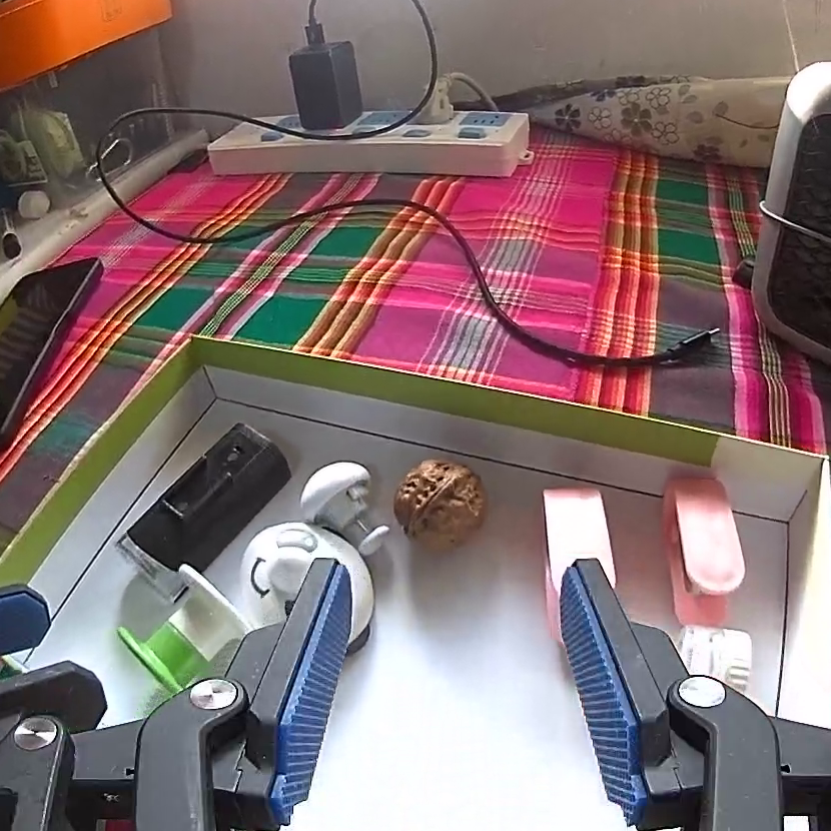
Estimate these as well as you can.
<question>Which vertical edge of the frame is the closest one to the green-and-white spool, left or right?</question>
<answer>left</answer>
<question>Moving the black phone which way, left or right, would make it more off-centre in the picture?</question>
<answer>left</answer>
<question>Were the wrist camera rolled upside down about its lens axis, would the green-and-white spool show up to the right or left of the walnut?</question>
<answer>right</answer>
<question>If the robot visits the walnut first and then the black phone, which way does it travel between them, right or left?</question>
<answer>left</answer>
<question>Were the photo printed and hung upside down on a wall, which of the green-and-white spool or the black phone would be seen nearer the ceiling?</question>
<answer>the green-and-white spool</answer>
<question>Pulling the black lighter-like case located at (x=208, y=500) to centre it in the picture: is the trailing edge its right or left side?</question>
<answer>left</answer>
